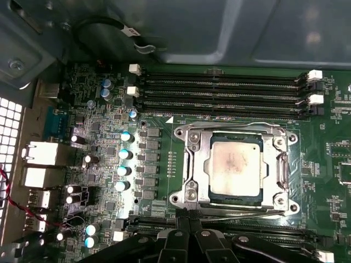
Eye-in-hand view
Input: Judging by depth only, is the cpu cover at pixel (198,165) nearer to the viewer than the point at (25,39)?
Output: no
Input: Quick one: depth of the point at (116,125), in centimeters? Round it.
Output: about 19 cm
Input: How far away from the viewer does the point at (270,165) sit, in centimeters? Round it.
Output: about 17 cm
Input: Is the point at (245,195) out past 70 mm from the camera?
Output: yes
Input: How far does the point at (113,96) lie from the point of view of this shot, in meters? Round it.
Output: about 0.20 m
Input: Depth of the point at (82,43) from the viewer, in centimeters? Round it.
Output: about 17 cm
